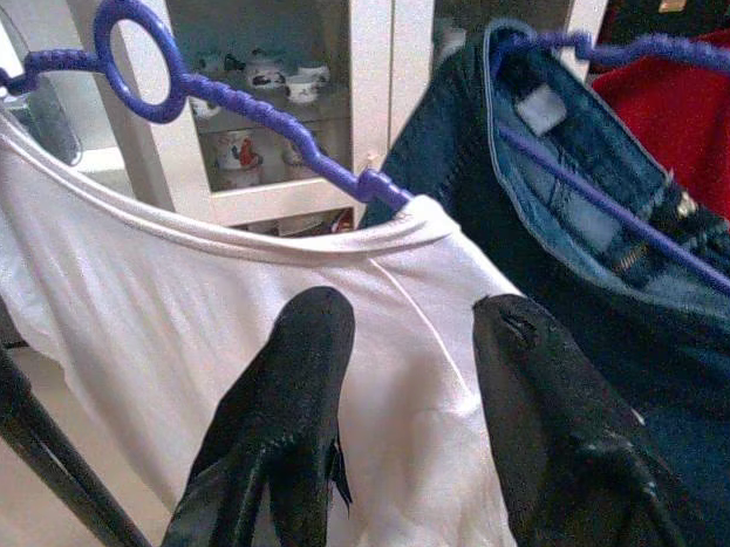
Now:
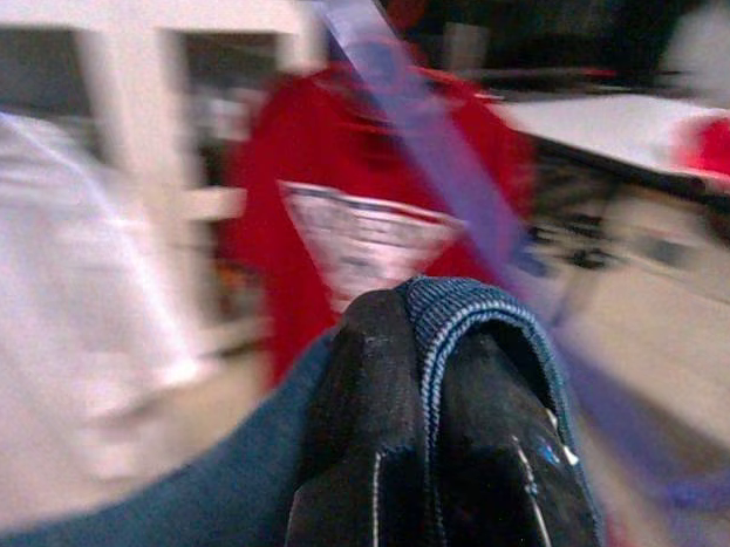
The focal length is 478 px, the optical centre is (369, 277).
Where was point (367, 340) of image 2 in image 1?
on the gripper
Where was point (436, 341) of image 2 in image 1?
moved
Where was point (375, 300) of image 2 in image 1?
on the gripper
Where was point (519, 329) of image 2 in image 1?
on the gripper
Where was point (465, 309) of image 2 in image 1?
moved
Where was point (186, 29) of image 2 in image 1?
out of view
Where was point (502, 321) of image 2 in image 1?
on the gripper
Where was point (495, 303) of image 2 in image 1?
moved
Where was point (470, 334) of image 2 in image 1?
on the gripper
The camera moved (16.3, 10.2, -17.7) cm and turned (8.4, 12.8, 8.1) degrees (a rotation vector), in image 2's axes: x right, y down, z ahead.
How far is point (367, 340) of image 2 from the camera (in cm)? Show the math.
In image 1: it moves with the camera, so can't triangulate
Depth ≈ 6.8 cm
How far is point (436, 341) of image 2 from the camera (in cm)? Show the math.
In image 1: it moved, so can't triangulate
Depth ≈ 7.0 cm
